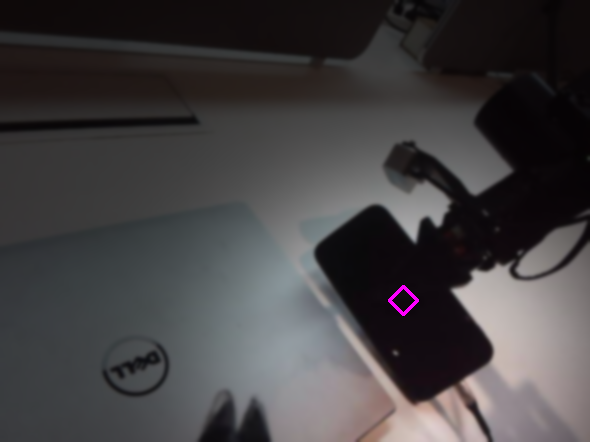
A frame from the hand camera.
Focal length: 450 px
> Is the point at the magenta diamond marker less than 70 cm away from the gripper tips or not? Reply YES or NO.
YES
